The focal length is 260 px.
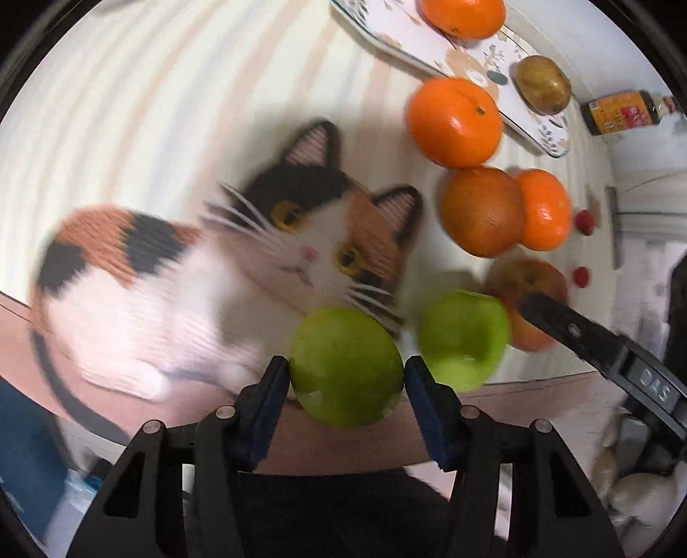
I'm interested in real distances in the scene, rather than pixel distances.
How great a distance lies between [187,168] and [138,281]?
6.9cm

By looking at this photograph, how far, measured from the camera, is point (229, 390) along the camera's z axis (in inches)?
5.41

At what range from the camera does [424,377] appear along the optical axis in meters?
0.09

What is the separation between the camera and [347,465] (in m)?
0.17

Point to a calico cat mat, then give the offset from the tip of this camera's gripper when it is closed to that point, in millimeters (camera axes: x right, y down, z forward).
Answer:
[206,274], offset (-74, -44, -3)

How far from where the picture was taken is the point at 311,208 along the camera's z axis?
0.459 feet

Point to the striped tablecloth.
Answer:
[128, 128]

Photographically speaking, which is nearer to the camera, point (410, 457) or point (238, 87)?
point (238, 87)

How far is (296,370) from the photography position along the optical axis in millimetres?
104

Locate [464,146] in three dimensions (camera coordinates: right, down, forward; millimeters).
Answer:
(71, -86, 127)

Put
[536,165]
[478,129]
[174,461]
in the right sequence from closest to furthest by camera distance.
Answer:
[174,461] < [478,129] < [536,165]

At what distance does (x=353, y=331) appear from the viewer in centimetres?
10.6

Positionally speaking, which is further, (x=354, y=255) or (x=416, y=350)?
(x=416, y=350)

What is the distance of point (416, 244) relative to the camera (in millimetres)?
161

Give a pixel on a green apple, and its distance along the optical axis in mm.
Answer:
[347, 366], 98 mm

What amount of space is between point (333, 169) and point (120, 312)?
153 mm

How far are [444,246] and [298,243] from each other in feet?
0.32

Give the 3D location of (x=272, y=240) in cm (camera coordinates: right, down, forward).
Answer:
(-3.9, -2.8, 13.6)

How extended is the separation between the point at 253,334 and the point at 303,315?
3.0 centimetres

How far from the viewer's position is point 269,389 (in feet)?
0.29
